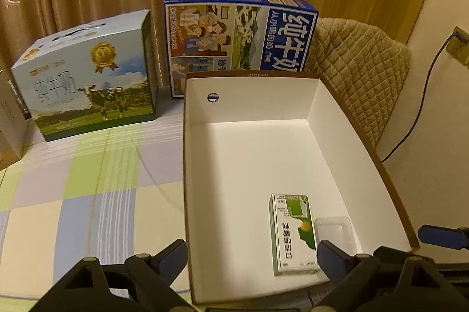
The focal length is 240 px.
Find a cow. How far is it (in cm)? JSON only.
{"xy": [112, 97], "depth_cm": 37.2}
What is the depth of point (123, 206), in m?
0.337
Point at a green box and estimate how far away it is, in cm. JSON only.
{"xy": [294, 254], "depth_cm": 29.3}
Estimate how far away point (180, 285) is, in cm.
28.5
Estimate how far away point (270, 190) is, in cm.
38.3
